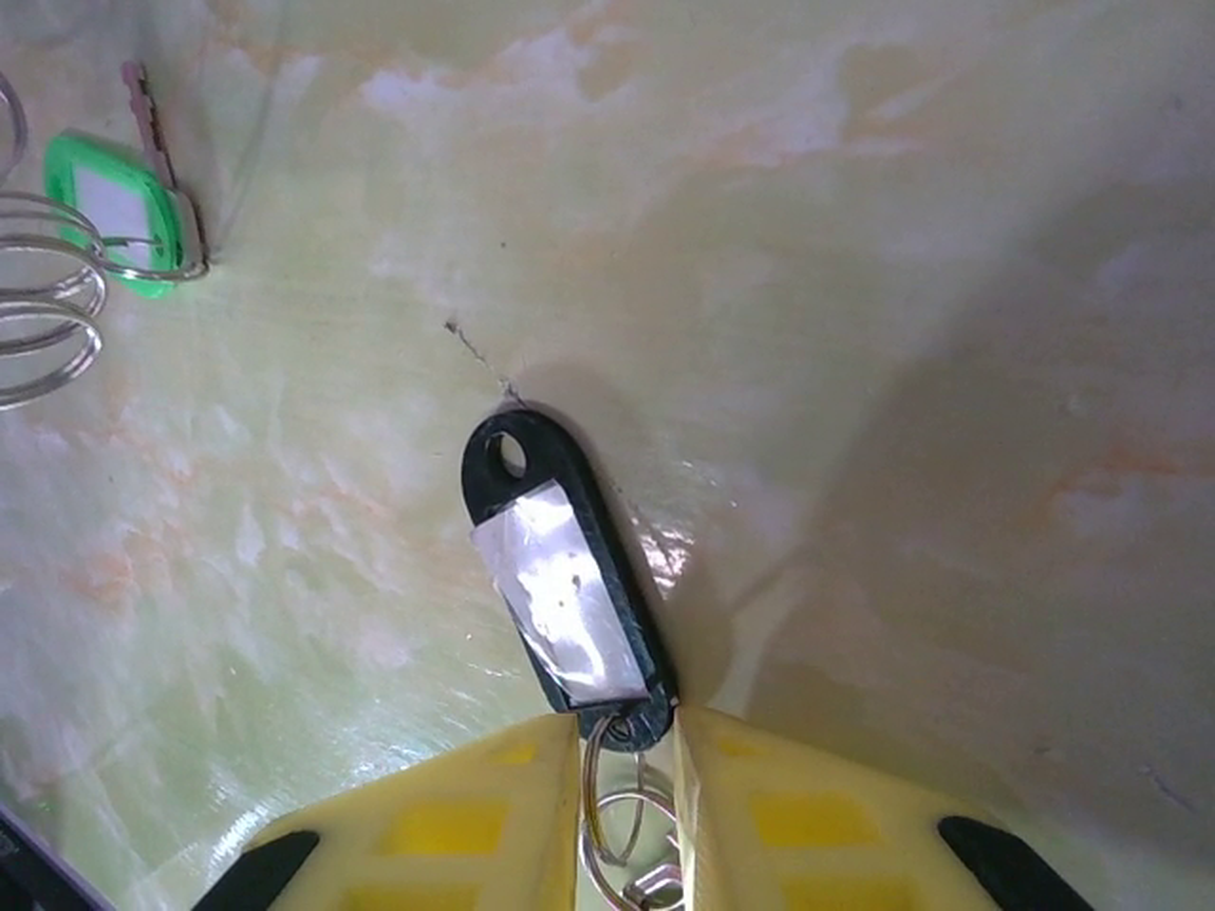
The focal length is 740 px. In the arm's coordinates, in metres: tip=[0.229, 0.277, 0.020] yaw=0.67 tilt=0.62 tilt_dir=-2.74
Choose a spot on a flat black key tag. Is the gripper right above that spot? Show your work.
Flat black key tag: pixel (564, 570)
Spot straight below the gripper: (646, 726)
Offset right in the image: about -0.011 m
Offset up in the image: about 0.019 m
Image right, in the arm's axes = (cos(yaw), sin(yaw)) = (cos(0.67), sin(0.67)) = (0.784, 0.621)
Image up, in the arm's axes = (-sin(yaw), cos(yaw)) = (-0.621, 0.784)
Move = offset right * image right + offset up * image up = -0.011 * (0.784, 0.621) + 0.019 * (-0.621, 0.784) = (-0.020, 0.008) m
Goal = tip + move = (0.229, 0.277) + (-0.020, 0.008) = (0.209, 0.285) m
Length of the move = sqrt((-0.020)^2 + 0.008^2) = 0.022 m
Lined up (within 0.02 m)? 0.022 >= 0.02, so no
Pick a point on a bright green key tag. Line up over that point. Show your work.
Bright green key tag: pixel (118, 205)
Spot straight below the gripper: (646, 726)
Offset right in the image: about -0.104 m
Offset up in the image: about 0.070 m
Image right, in the arm's axes = (cos(yaw), sin(yaw)) = (cos(0.67), sin(0.67)) = (0.784, 0.621)
Image up, in the arm's axes = (-sin(yaw), cos(yaw)) = (-0.621, 0.784)
Move = offset right * image right + offset up * image up = -0.104 * (0.784, 0.621) + 0.070 * (-0.621, 0.784) = (-0.125, -0.010) m
Goal = tip + move = (0.229, 0.277) + (-0.125, -0.010) = (0.104, 0.267) m
Length of the move = sqrt((-0.125)^2 + (-0.010)^2) = 0.125 m
Lined up already (within 0.02 m)? 0.125 >= 0.02, so no
